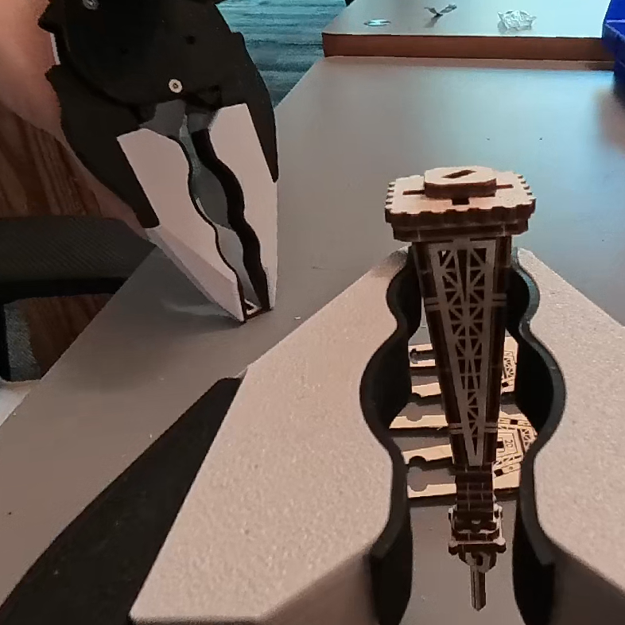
I'm trying to tell which is farther from the camera, the point at (322, 68) or the point at (58, 94).
Answer:
the point at (322, 68)
Estimate the true distance between the point at (422, 44) and the point at (322, 68). (in mm)
Answer:
133 mm
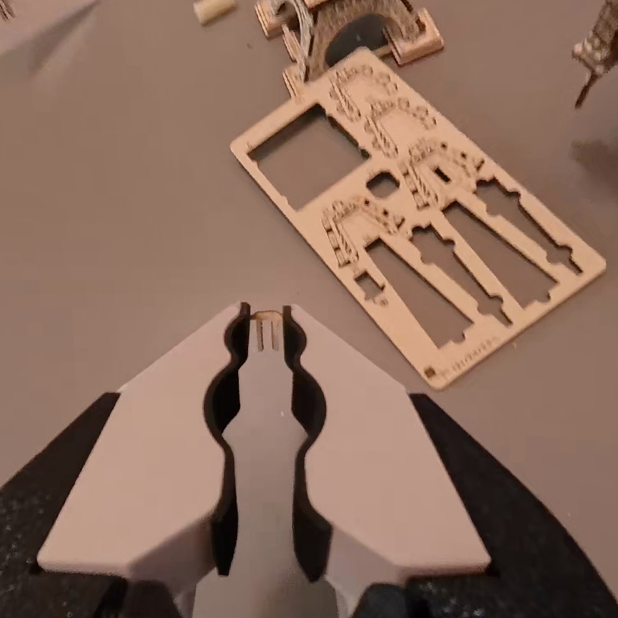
I'm trying to tell which is farther from the camera, the point at (190, 74) or the point at (612, 145).
Answer:
the point at (190, 74)
Estimate the true distance between the point at (612, 145) and the point at (66, 443). (in mm)
Answer:
256 mm
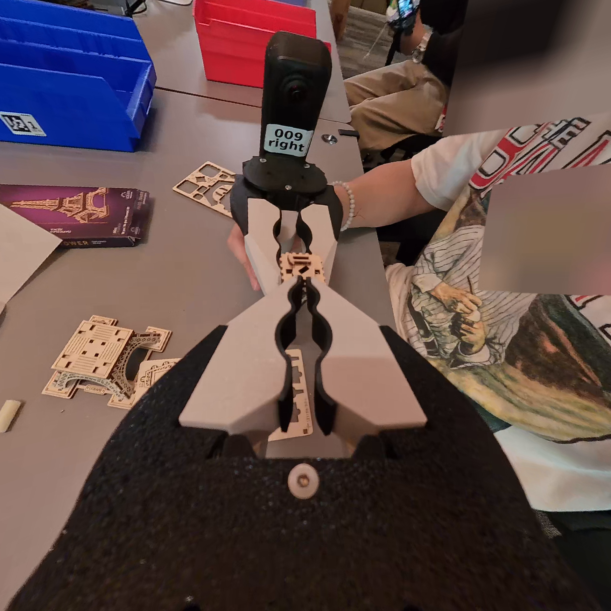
I'm trying to tell which is farther from the camera, the point at (199, 3) or the grey table at (185, 281).
Answer:
the point at (199, 3)
Estimate the true distance between the printed white shirt at (495, 330) and the point at (604, 556). (in mm)
Answer:
269 mm
